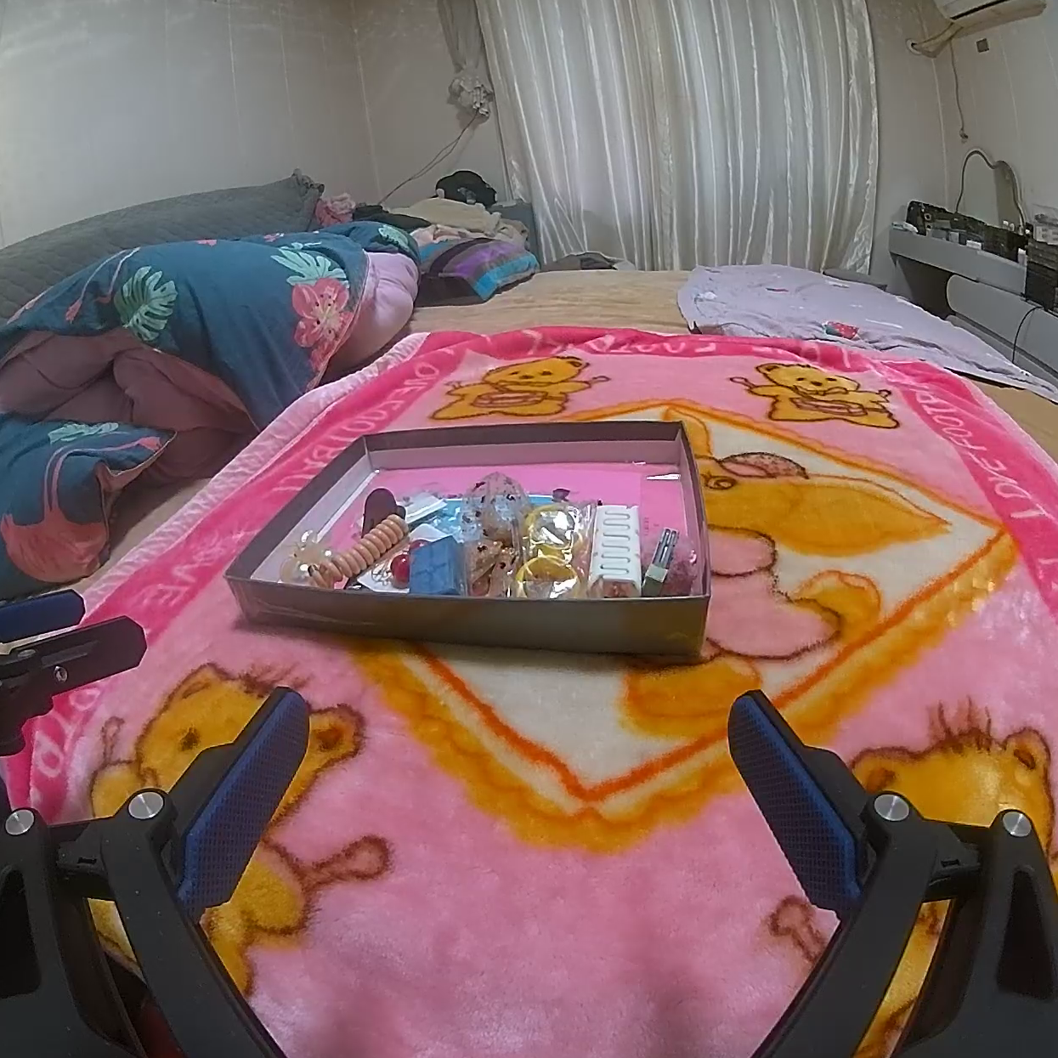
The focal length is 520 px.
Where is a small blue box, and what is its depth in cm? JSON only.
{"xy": [439, 562], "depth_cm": 29.3}
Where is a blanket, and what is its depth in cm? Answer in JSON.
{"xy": [515, 872], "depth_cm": 17.6}
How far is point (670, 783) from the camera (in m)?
0.20
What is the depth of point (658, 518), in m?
0.37
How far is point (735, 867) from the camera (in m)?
0.16
